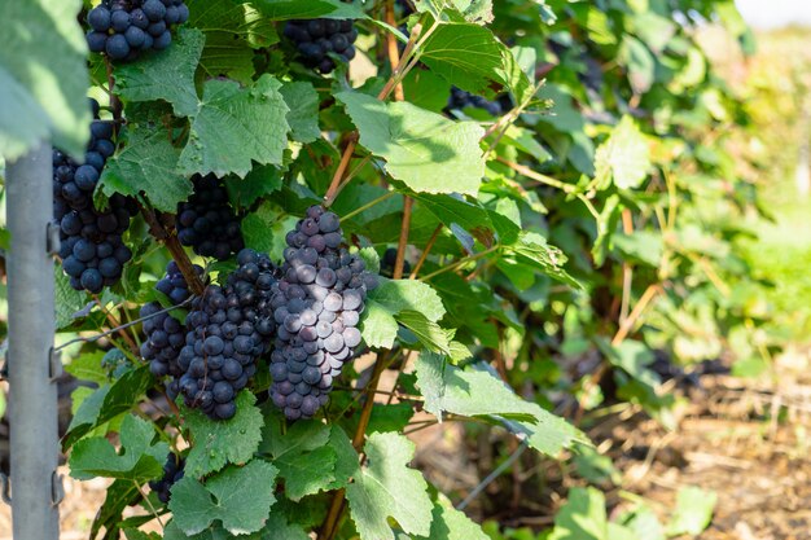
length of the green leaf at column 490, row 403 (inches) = 4.5
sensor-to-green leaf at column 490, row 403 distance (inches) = 34.3
